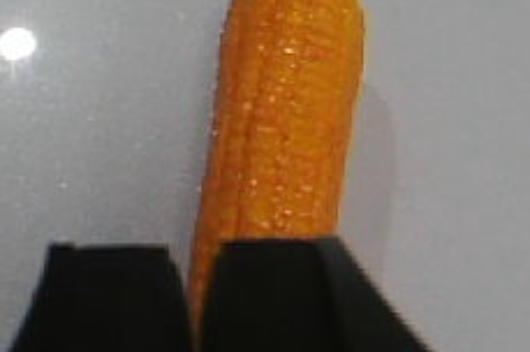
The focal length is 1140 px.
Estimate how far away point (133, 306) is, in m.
0.10
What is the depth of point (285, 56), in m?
0.33
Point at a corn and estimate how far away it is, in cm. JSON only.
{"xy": [290, 105], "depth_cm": 32.3}
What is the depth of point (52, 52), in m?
0.39
